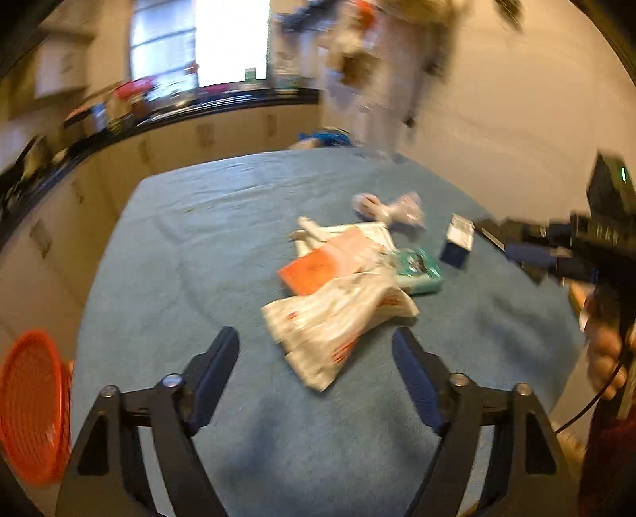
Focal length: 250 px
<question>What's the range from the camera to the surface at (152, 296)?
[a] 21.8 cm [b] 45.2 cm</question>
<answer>a</answer>
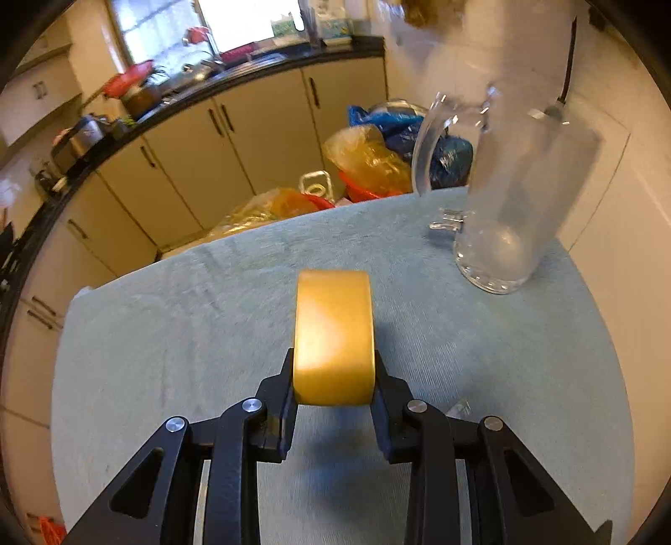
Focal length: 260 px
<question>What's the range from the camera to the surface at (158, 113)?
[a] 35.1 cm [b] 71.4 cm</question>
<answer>b</answer>
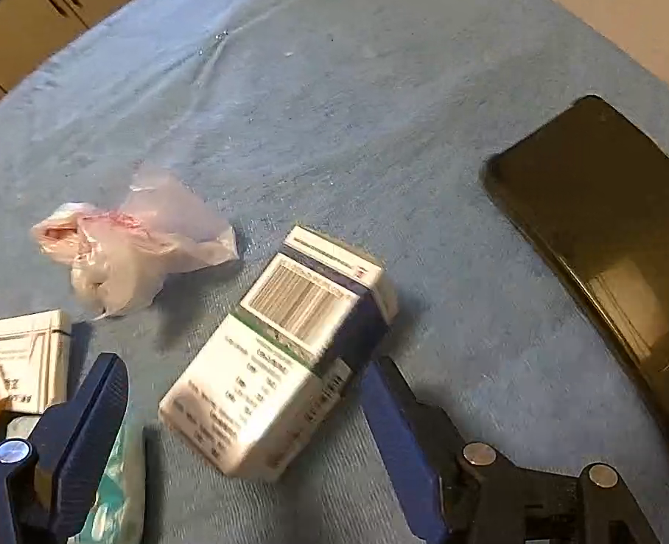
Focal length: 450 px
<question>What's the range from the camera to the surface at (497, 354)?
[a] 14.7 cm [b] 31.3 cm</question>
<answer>a</answer>
